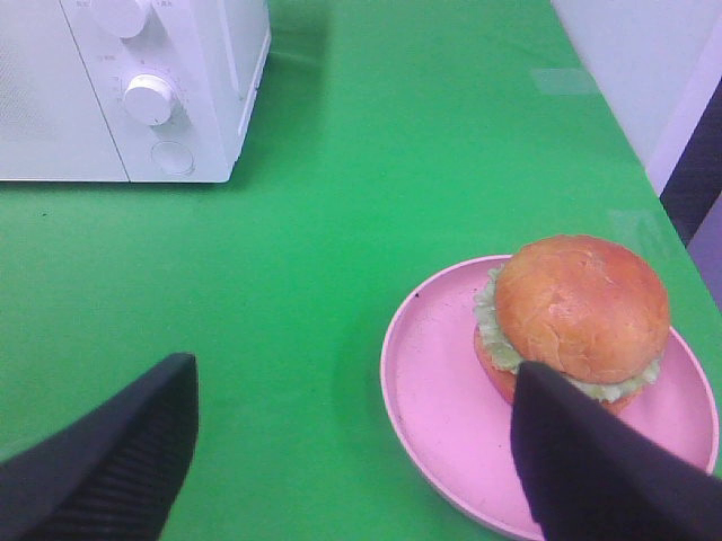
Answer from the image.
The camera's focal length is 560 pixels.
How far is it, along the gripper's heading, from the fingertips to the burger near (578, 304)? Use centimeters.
Still 18.3 centimeters.

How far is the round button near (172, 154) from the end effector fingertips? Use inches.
Approximately 16.7 inches.

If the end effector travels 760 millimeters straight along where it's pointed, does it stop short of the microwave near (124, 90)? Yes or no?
no

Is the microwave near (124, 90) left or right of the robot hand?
I'd say left.

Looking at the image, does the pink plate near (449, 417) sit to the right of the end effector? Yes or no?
yes

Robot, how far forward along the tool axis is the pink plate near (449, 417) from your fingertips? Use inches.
Roughly 8.1 inches ahead of the tips.

